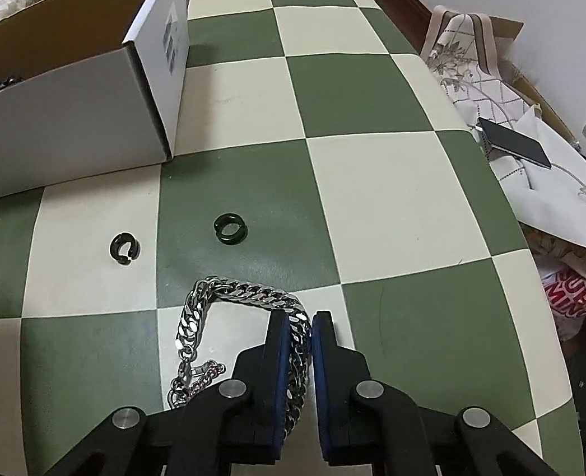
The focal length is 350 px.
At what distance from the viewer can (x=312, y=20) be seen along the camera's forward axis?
0.231 meters

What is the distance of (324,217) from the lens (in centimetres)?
14.9

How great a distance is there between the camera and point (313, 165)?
0.162 metres

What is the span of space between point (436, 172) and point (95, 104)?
16.3 cm

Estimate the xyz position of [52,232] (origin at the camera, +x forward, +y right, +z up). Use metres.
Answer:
(0.143, -0.121, 0.003)

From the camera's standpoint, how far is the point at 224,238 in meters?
0.140

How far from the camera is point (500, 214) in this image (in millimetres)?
152

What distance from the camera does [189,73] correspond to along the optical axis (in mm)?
197

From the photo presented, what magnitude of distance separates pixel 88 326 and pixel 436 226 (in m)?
0.159

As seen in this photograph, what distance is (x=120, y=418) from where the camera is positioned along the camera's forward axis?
62mm

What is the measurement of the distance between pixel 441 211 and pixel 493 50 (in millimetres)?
667

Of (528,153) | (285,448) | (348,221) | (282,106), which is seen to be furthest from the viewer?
(528,153)

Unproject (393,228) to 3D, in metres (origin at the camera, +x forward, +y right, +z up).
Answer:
(0.147, 0.044, 0.004)

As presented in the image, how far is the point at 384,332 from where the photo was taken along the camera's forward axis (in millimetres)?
126

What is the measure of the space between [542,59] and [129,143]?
84.7 cm

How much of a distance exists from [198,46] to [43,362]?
218mm

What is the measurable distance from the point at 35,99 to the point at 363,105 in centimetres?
16.8

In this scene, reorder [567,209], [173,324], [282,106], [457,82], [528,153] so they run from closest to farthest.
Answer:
[173,324], [282,106], [567,209], [528,153], [457,82]

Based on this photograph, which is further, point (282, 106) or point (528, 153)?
point (528, 153)

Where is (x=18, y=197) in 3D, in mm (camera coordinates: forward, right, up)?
(153, -159, 23)

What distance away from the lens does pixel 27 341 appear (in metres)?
0.118

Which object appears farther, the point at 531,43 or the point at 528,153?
the point at 531,43
